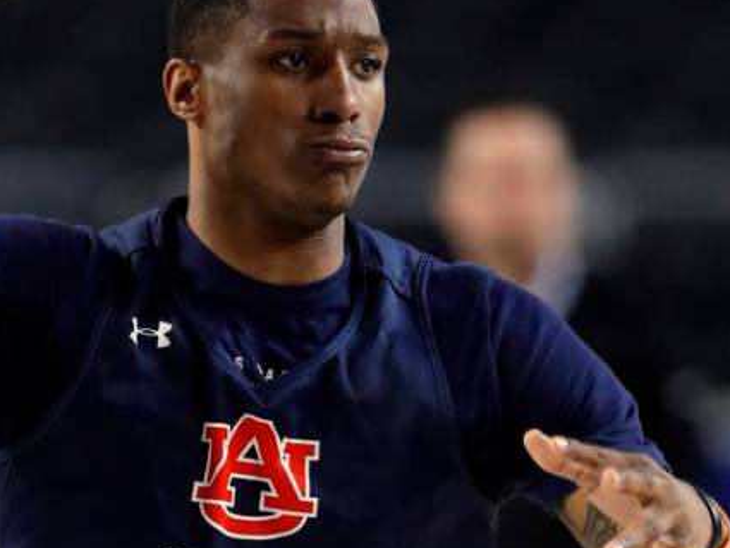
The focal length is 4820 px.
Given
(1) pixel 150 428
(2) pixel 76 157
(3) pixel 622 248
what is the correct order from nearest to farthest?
1. (1) pixel 150 428
2. (3) pixel 622 248
3. (2) pixel 76 157

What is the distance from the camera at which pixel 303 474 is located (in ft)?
20.1

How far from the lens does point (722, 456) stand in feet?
58.5

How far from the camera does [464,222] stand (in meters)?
10.9

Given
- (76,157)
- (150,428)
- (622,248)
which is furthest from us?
(76,157)

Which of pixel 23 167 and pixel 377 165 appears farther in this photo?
pixel 23 167

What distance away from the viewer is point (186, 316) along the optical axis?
6.30 meters

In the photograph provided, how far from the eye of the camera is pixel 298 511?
19.9 feet

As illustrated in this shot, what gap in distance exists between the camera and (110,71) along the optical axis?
95.5 feet

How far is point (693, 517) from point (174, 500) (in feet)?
2.45

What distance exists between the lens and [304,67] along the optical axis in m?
6.21

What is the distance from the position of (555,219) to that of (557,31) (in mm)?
18790

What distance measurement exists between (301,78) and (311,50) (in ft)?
0.13

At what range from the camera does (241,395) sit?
6.18 metres

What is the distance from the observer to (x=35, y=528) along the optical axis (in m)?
6.11

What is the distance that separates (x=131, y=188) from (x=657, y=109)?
8200 millimetres

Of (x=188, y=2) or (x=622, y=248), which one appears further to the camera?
(x=622, y=248)

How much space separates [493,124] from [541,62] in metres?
17.9

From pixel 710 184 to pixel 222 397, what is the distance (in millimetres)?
17405

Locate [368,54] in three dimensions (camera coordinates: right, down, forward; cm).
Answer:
(0, -29, 626)

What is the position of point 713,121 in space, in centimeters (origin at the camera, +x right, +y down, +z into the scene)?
(197, -86, 2725)

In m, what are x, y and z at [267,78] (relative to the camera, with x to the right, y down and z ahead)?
(-0.13, -0.25, 6.20)
